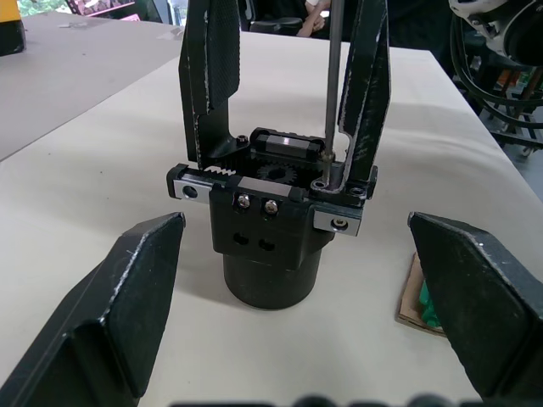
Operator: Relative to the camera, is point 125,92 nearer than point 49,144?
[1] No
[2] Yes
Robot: 1
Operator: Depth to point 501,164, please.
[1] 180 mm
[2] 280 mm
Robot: 2
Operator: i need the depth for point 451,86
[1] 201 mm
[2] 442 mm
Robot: 2
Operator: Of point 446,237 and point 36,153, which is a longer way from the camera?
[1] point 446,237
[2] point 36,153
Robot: 2
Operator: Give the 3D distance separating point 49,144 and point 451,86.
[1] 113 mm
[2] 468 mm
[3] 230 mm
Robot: 2
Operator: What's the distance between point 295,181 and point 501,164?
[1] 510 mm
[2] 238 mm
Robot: 2
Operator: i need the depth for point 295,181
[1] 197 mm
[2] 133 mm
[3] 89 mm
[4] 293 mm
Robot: 2
